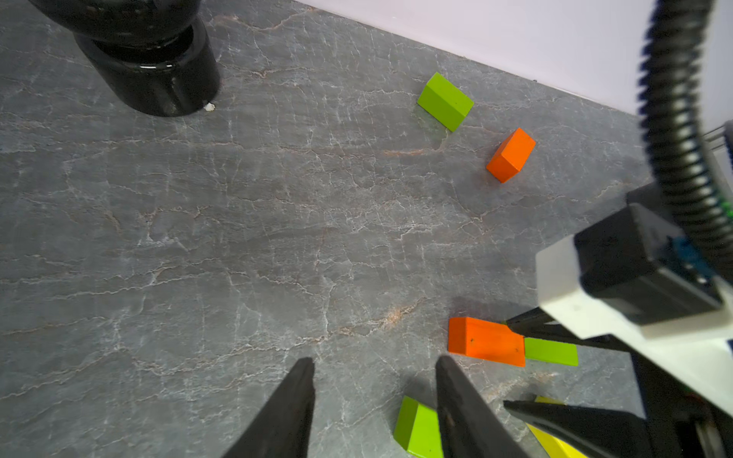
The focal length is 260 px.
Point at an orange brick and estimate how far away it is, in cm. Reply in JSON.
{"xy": [507, 161], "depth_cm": 30.4}
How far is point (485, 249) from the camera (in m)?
0.29
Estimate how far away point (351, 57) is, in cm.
32.9
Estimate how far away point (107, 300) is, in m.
0.19
